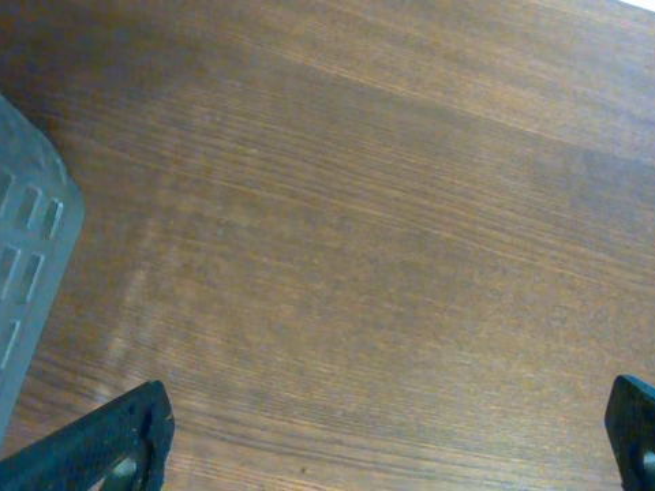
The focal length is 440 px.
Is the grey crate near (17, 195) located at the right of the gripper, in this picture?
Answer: No
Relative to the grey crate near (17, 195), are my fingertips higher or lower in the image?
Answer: Lower
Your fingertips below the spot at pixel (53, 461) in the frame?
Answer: No
